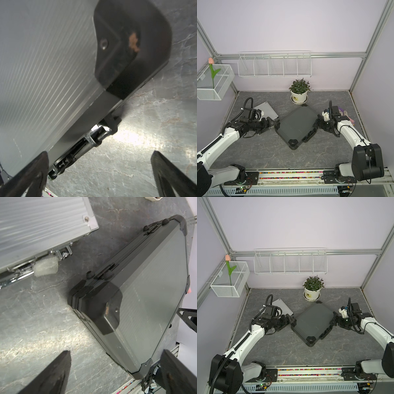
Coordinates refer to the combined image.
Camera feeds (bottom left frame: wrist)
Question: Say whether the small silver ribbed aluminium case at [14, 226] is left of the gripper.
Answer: Yep.

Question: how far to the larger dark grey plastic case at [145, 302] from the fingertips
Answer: 121 millimeters.

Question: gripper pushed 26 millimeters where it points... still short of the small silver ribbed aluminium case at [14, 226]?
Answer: Yep.

